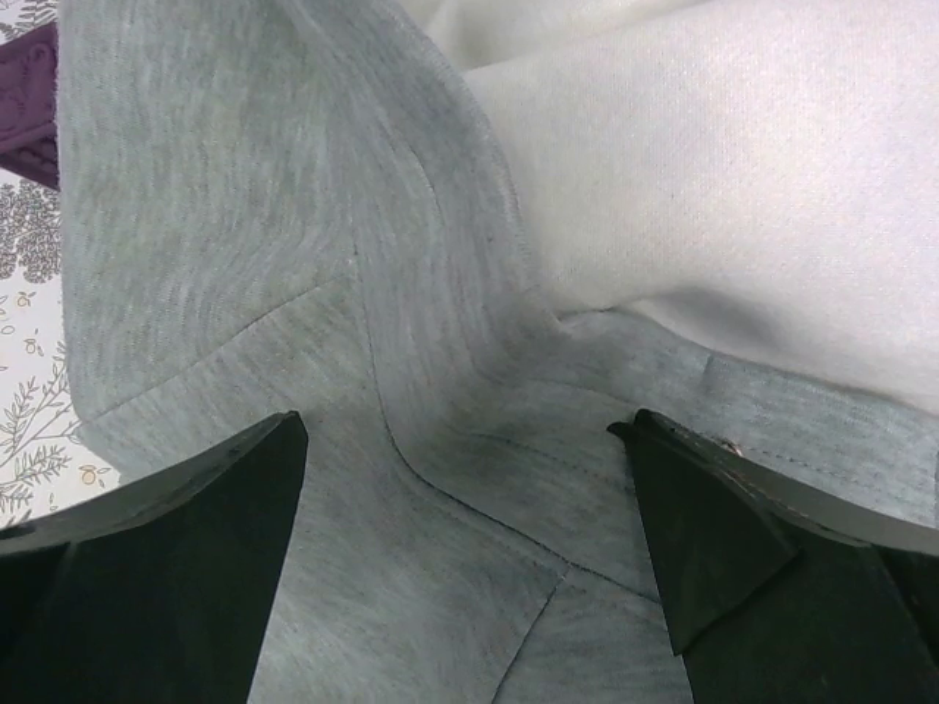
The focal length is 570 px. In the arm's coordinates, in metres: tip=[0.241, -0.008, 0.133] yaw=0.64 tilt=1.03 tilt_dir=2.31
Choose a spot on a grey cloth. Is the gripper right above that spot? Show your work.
Grey cloth: at (291, 226)
Where the gripper would land: (466, 427)
Gap right in the image: about -0.044 m
Gap up in the image: about 0.053 m
Image right, in the arm's axes = (cos(yaw), sin(yaw)) = (cos(0.64), sin(0.64)) = (0.802, 0.597)
Image up, in the arm's axes = (-sin(yaw), cos(yaw)) = (-0.597, 0.802)
Move = gap right * image right + gap up * image up = -0.044 * (0.802, 0.597) + 0.053 * (-0.597, 0.802) = (-0.067, 0.016) m
New position = tip + move = (0.241, -0.008) + (-0.067, 0.016) = (0.174, 0.008) m
Distance to move = sqrt((-0.067)^2 + 0.016^2) = 0.069 m
Lined up (within 0.02 m)? 0.069 >= 0.02, so no
